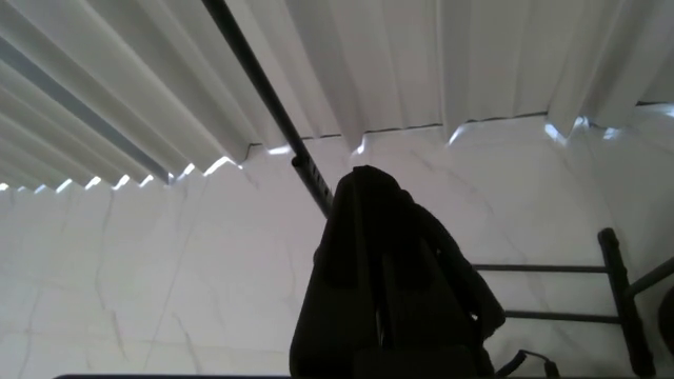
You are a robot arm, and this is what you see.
> Checking: how far is the surface at (214,337) from my camera right now?
1.23 meters
> Need the closer of the surface at (477,148) and the surface at (498,259) to the camera.
The surface at (498,259)
> Distance of the surface at (45,96) from the lens?
1.27 meters
> What distance is the surface at (607,92) from the camera at?
1.14 meters
> Guess how far the surface at (215,113) is from the lens.
1.46 meters
> how far away is the surface at (228,77) from the camera in this shot
1.32 meters
